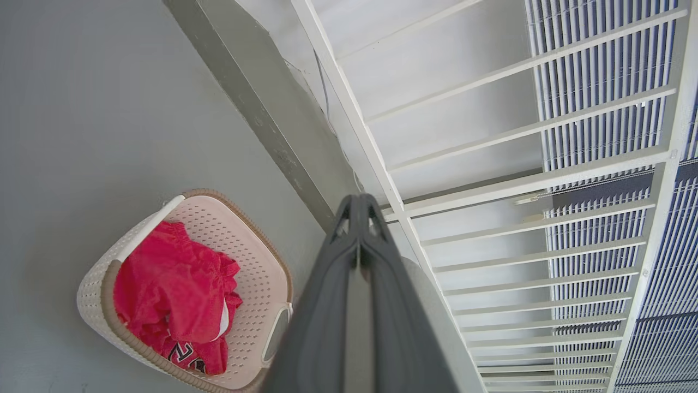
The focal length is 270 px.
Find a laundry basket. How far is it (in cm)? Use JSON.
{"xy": [219, 227], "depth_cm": 47.2}
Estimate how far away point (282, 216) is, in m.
0.767
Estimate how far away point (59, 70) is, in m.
0.382
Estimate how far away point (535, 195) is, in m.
0.922
